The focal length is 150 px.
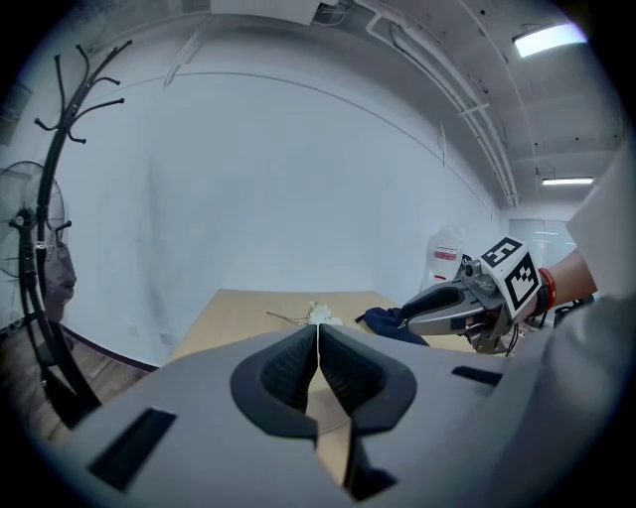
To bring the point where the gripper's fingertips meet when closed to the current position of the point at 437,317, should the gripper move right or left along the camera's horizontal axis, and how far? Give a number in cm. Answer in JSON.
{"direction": "right", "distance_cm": 13.8}

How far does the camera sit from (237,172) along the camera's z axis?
0.735m

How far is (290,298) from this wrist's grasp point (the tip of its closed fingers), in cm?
73.8

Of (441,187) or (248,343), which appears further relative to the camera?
(441,187)

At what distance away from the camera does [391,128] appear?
3.537ft

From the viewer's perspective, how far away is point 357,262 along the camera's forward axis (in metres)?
1.048

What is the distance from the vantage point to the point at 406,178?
45.95 inches

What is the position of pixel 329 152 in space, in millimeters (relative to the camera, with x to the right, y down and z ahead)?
(70, -676, 908)

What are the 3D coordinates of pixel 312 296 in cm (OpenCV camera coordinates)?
(-3.9, 26.6, 87.6)

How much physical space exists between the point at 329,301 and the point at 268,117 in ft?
3.981

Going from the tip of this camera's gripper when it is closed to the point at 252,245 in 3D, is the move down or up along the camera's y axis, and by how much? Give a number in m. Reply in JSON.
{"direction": "up", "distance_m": 0.089}

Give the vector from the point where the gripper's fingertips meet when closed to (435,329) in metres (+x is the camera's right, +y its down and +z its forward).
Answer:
(0.139, 0.045, 0.038)

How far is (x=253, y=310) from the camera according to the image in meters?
0.597

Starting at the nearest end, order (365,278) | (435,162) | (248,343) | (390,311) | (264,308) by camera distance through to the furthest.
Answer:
(248,343), (390,311), (264,308), (365,278), (435,162)

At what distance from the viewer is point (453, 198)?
1510mm

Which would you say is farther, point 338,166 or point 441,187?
point 441,187

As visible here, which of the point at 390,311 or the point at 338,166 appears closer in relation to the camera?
the point at 390,311

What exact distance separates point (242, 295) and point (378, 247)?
3.172ft

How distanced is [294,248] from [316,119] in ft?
3.021

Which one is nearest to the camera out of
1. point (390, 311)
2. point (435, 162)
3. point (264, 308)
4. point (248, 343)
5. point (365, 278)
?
point (248, 343)

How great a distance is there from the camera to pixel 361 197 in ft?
3.334

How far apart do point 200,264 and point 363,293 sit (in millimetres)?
1061

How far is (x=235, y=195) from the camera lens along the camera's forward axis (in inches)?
29.42

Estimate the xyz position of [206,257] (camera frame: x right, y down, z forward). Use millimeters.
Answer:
(-628, 32, 723)

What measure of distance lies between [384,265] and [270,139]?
47.27 inches

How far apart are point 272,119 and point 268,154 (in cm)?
26.9

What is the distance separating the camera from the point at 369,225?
3.470 feet
